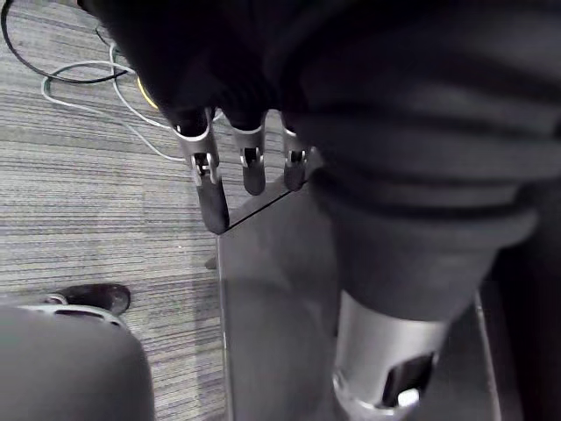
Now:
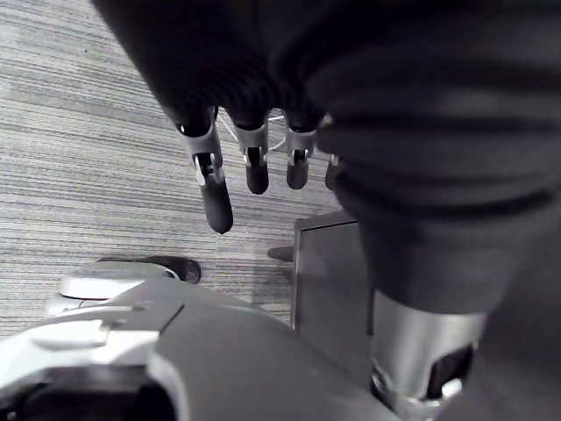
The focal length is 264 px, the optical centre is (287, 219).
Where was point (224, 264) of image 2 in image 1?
[158, 284]
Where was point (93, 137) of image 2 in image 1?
out of view
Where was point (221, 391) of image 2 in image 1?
out of view
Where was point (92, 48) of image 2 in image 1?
out of view
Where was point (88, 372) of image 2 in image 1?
out of view
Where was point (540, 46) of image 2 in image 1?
on the gripper
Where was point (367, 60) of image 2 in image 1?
on the gripper
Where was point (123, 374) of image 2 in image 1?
out of view
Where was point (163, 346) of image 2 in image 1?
out of view
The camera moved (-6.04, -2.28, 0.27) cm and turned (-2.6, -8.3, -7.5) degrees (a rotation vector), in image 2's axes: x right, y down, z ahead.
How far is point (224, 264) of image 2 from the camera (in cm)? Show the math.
Match in image 1: (158, 284)
Lens distortion: small
Corrected for the turn = (158, 284) rotated by (2.6, 8.3, 7.5) degrees = (197, 254)
Disparity in x = 197 - 224 = -27 px
Pixels from centre = 197 - 287 = -90 px
Depth = (focal length × move right - pixels from centre × move ahead) / disparity = (264 × (-6.04) - (-90) × 0.27) / (-27) = (-1594.56 - (-24.3)) / (-27) = -1570.26 / (-27) = 58.2 cm
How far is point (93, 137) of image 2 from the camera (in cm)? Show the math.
Match in image 1: out of view, so can't triangulate
Estimated depth ≈ 50.4 cm
